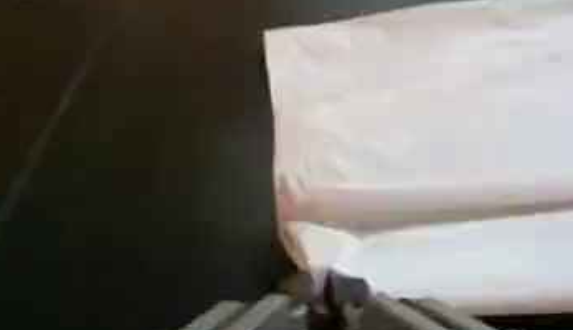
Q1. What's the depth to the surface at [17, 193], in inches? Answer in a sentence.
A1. From the viewpoint of this photo, the surface at [17, 193] is 14 inches away.

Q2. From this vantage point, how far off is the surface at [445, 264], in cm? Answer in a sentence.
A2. From where the picture was taken, the surface at [445, 264] is about 24 centimetres away.

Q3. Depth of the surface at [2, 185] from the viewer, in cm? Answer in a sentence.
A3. The distance between the lens and the surface at [2, 185] is 36 centimetres.

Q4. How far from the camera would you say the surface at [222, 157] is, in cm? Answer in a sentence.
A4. The distance from the camera to the surface at [222, 157] is 37 centimetres.

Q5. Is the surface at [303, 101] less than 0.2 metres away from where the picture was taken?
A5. no

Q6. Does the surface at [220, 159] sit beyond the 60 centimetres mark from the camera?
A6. no

